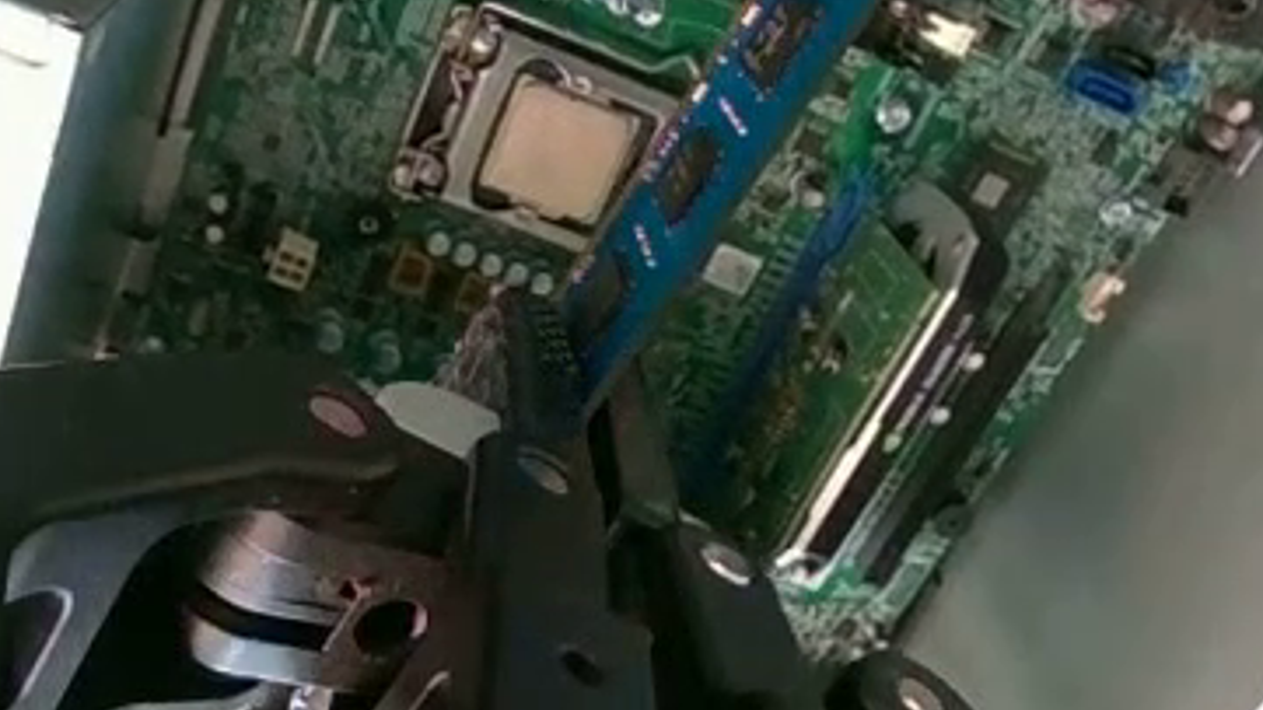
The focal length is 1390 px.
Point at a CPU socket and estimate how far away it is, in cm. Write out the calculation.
Position in the image: (530, 134)
Opposite edges: (498, 222), (569, 43)
Span in pixels = √((569 - 498)² + (222 - 43)²) = 193 px
True span ≈ 4.7 cm
Depth = focal length × true span / span in pixels = 1390 × 4.7 / 193 = 33.8 cm
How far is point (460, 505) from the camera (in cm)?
12.5
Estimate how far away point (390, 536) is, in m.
0.12
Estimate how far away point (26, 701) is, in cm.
9.6
